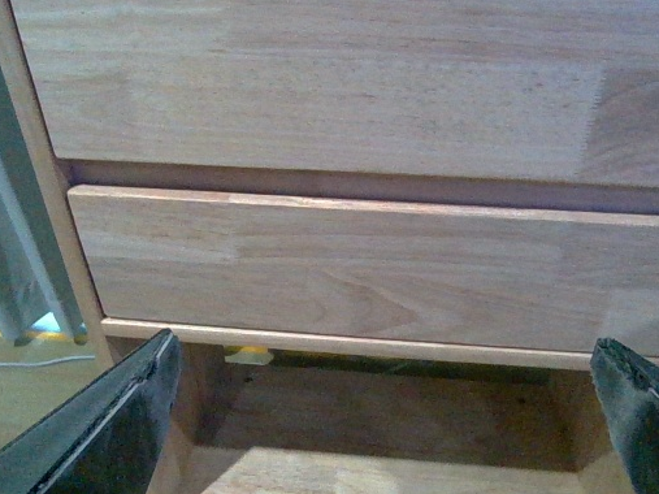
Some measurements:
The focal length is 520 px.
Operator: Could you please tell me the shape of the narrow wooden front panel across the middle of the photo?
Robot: A long rectangle
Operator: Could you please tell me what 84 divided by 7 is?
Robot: 84 divided by 7 is 12.
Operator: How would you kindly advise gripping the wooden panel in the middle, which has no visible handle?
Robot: Gently, by its top edge
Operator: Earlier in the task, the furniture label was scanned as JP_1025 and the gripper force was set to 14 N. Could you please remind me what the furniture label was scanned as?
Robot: The furniture label was scanned as JP_1025.
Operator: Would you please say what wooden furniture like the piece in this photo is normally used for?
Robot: Storing household belongings
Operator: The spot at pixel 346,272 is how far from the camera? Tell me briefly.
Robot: Along the camera's viewing axis, the spot at pixel 346,272 is 42.1 centimetres out.
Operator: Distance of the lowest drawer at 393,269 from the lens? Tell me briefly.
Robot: The lowest drawer at 393,269 appears at a camera distance of 41.5 centimetres.
